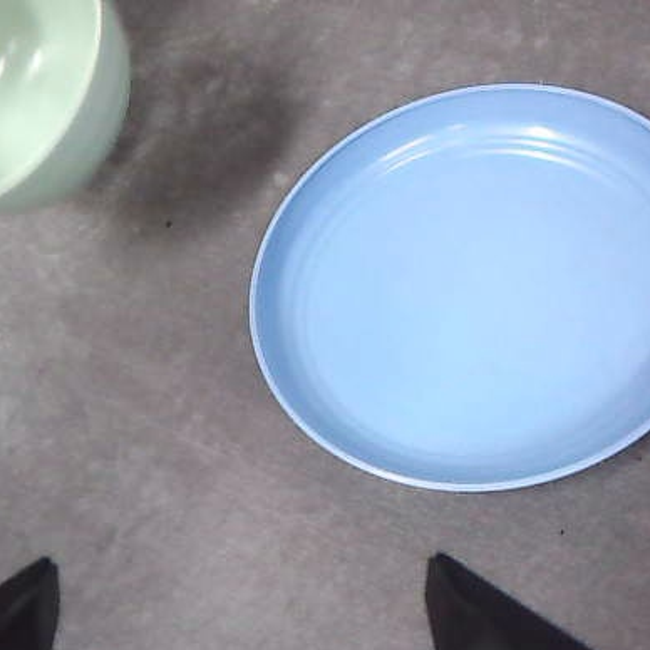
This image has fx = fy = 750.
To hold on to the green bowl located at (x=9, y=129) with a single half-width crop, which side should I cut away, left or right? right
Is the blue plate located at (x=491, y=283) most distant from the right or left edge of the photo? left
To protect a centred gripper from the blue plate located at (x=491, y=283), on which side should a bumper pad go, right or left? right
